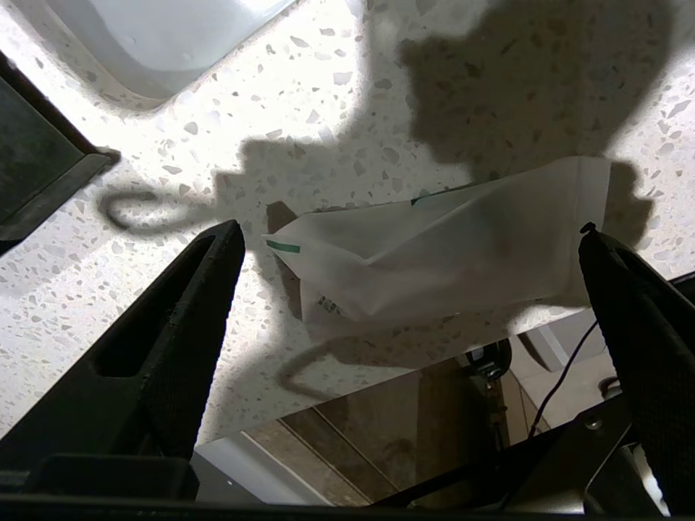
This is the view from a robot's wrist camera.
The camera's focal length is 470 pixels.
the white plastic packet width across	39 millimetres
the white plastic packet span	93 millimetres
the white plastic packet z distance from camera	139 millimetres
